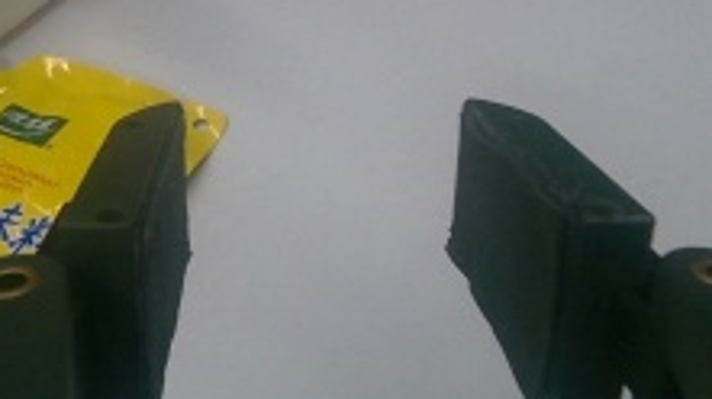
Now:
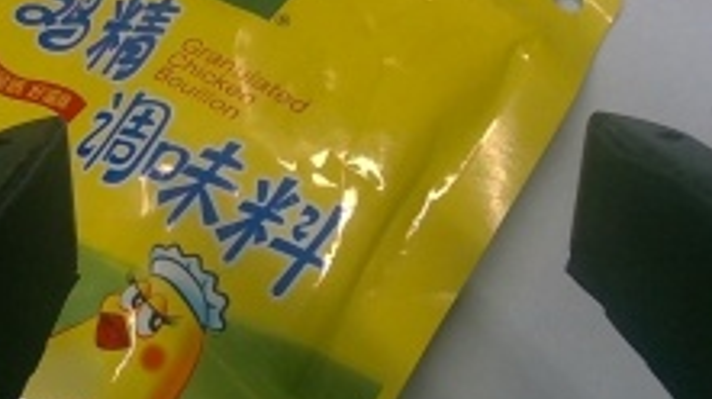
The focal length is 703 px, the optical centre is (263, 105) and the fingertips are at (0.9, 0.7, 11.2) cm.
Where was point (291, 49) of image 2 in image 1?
[52, 159]
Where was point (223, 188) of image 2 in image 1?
[12, 224]
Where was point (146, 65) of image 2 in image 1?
out of view
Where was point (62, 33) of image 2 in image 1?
out of view
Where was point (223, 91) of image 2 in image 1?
[15, 182]
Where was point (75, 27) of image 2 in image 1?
out of view
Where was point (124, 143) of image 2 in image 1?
out of view
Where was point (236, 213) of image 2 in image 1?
[18, 235]
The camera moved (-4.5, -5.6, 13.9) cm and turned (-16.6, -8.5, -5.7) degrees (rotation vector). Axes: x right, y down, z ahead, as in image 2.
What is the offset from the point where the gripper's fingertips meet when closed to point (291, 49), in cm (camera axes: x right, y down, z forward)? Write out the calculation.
Match in image 1: (52, 159)
Lens distortion: small
Without the rotation = (52, 159) rotated by (16.6, 8.5, 5.7) degrees = (164, -62)
Shift in x = 164 - 291 = -127 px
Pixels from centre = 164 - 263 = -99 px
Depth = (focal length · move right - pixels from centre · move ahead) / shift = (703 · (-4.5) - (-99) · 13.9) / (-127) = (-3163.5 - (-1376.1)) / (-127) = -1787.4 / (-127) = 14.1 cm
Right of the camera = (x - centre x) · depth / focal length = (291 - 263) · 14.1 / 703 = 0.6 cm
Down from the camera = (y - centre y) · depth / focal length = (49 - 105) · 14.1 / 703 = -1.1 cm
Offset = (right, down, depth) - fingertips = (0.6, -1.1, 14.1) - (0.9, 0.7, 11.2) = (-0.3, -1.8, 2.9) cm
Is that point where the fingertips would close? no
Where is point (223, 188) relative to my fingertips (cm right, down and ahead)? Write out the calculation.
Match in image 1: (12, 224)
Lens distortion: small
Without the rotation = (12, 224) rotated by (16.6, 8.5, 5.7) degrees = (125, -1)
Shift in y = -1 - 188 = -189 px
Pixels from centre = -1 - 105 = -106 px
Depth = (focal length · move down - pixels from centre · move ahead) / shift = (703 · (-5.6) - (-106) · 13.9) / (-189) = (-3936.8 - (-1473.4)) / (-189) = -2463.4 / (-189) = 13.0 cm
Right of the camera = (x - centre x) · depth / focal length = (223 - 263) · 13.0 / 703 = -0.7 cm
Down from the camera = (y - centre y) · depth / focal length = (188 - 105) · 13.0 / 703 = 1.5 cm
Offset = (right, down, depth) - fingertips = (-0.7, 1.5, 13.0) - (0.9, 0.7, 11.2) = (-1.6, 0.8, 1.8) cm
Is that point where the fingertips would close? no
